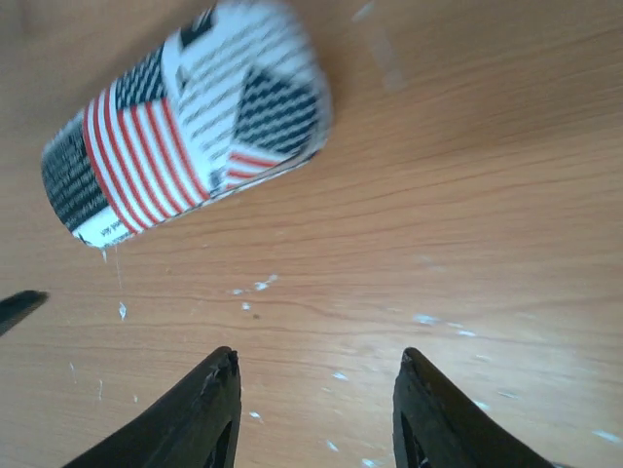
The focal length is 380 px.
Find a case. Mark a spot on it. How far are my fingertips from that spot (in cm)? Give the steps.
Where the fingertips would meet: at (317, 362), depth ~ 9.6 cm
Case: at (185, 121), depth ~ 13.7 cm
Forward = object depth - fingertip depth = 13.7 - 9.6 = 4.1 cm
Right of the fingertips ~ -4.7 cm
Down from the fingertips ~ -7.3 cm
Distance = sqrt(forward**2 + right**2 + down**2) = sqrt(4.1**2 + (-4.7)**2 + (-7.3)**2) = 9.6 cm
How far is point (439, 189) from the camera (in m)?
0.15
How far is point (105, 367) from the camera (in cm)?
27.3
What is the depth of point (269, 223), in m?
0.18
